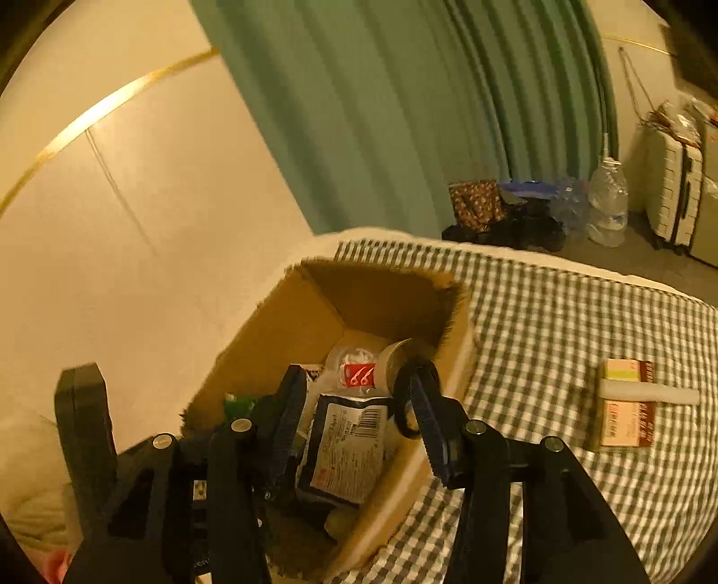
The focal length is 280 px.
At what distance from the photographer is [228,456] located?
0.061 m

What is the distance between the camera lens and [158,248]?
1.300 feet

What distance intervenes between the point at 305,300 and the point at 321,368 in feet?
0.310

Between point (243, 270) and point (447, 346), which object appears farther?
point (243, 270)

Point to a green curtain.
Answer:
(404, 112)

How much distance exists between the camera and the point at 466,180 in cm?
139.1

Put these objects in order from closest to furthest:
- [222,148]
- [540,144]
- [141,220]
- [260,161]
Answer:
[141,220]
[222,148]
[260,161]
[540,144]

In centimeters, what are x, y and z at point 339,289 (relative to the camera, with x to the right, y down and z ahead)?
(-2.4, -1.1, 31.9)

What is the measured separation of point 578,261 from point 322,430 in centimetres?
135.1

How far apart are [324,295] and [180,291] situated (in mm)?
318

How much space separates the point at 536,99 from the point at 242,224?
1.783 metres

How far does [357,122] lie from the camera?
712 millimetres

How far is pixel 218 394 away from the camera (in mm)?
251

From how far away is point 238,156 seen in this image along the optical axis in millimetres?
461

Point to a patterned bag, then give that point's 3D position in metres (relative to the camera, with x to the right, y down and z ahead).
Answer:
[476, 202], at (0.625, -0.515, 1.322)

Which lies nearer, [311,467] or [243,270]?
[311,467]

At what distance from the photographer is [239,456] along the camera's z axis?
6.4 centimetres

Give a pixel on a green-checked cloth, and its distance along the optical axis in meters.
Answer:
[561, 315], 0.287 meters

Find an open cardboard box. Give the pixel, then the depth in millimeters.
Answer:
(269, 328), 303 millimeters

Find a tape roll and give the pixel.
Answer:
(400,360)

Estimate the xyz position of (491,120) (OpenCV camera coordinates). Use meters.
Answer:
(0.841, -1.141, 1.345)

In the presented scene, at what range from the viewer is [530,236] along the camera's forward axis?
1.142 m

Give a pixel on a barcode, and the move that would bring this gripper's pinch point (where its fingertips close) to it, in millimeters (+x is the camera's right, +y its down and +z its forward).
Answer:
(368, 422), offset (6, 70, 91)
